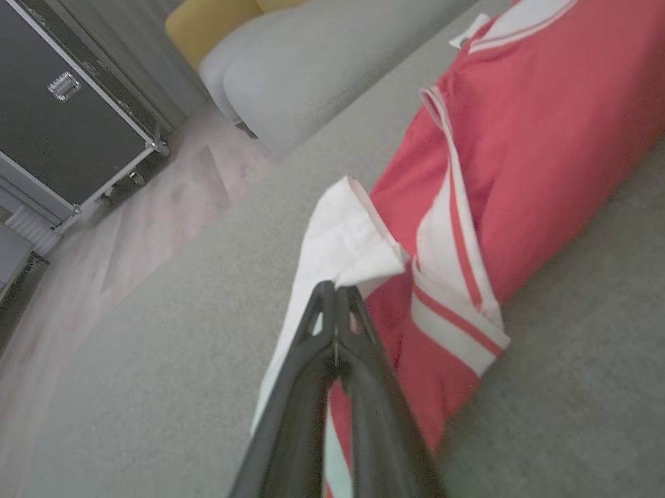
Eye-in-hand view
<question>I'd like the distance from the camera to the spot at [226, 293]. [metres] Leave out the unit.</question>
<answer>0.25</answer>
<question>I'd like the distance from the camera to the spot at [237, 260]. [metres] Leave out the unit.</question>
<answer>0.27</answer>
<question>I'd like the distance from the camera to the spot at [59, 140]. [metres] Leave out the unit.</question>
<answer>2.03</answer>
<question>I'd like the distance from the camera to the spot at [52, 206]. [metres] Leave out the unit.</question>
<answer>3.06</answer>
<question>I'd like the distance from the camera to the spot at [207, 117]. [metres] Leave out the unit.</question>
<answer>2.71</answer>
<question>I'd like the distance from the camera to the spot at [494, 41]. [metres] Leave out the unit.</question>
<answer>0.23</answer>
